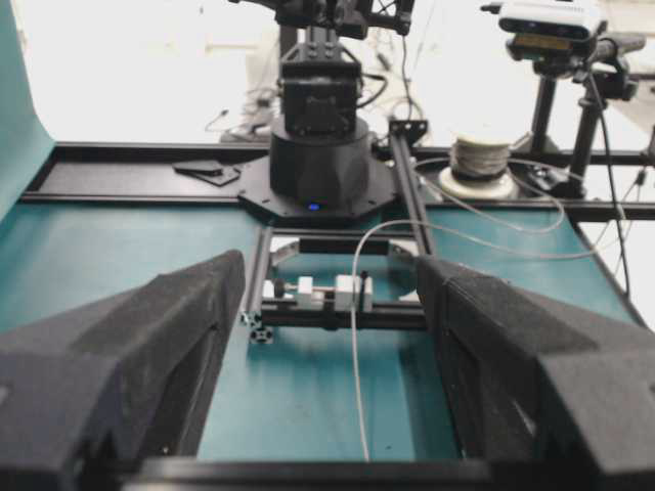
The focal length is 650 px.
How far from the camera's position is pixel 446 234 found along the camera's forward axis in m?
0.75

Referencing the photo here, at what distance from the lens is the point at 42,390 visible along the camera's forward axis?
91mm

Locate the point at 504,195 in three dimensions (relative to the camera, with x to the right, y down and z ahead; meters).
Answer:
(0.240, -0.057, 0.833)

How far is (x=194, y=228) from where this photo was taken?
0.75 m

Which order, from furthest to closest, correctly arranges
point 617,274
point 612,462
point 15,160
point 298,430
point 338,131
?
1. point 15,160
2. point 338,131
3. point 617,274
4. point 298,430
5. point 612,462

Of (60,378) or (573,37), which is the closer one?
(60,378)

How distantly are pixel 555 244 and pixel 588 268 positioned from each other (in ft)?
0.17

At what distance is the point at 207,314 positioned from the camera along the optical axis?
0.14 metres

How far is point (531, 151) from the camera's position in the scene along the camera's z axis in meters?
0.93

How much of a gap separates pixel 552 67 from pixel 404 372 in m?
0.40

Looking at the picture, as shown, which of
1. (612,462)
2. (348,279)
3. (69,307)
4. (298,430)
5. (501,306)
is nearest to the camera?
(612,462)

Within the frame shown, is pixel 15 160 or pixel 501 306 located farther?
pixel 15 160

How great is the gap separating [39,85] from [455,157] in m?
1.02

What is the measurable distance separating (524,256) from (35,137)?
2.121 ft

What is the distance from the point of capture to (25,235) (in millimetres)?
731

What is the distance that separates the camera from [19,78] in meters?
0.83

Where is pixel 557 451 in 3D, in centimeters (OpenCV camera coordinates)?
(3.2, 2.8, 8.8)

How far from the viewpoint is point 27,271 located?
669 mm

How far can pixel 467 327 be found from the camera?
0.408 feet

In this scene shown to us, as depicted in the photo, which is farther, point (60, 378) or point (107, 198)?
point (107, 198)

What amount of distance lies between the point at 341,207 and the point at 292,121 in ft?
0.37

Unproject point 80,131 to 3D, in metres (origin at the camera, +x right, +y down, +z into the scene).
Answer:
(-0.405, -0.188, 1.117)

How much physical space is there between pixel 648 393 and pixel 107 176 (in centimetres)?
85.3
